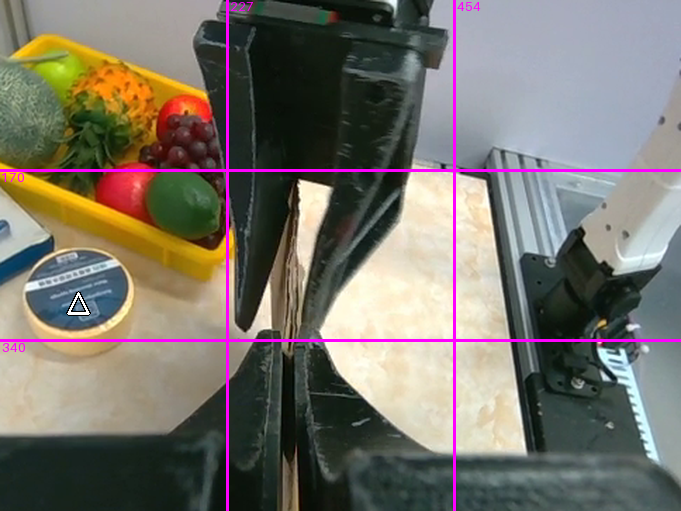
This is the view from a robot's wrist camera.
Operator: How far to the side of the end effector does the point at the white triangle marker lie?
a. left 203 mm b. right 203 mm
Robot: a.
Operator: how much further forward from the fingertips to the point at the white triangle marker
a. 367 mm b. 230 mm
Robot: b.
